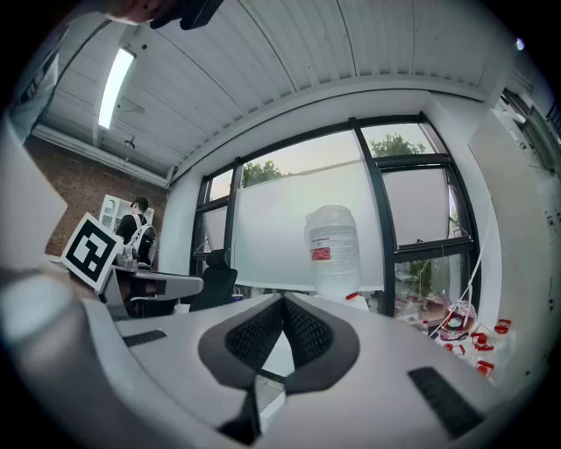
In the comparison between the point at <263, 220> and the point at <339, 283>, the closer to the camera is the point at <339, 283>.
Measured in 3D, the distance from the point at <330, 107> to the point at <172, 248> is 3.1 m.
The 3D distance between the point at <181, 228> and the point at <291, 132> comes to 2.3 m.
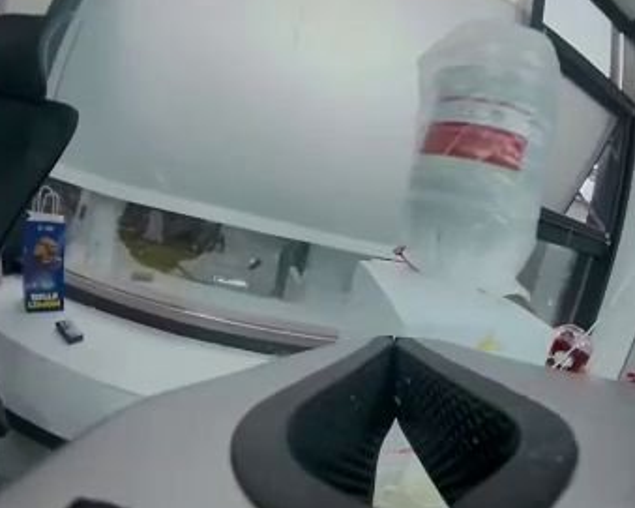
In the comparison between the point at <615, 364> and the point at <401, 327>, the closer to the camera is the point at <401, 327>.
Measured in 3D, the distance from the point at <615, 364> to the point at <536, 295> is 0.5 m.
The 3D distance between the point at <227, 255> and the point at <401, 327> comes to 0.8 m.
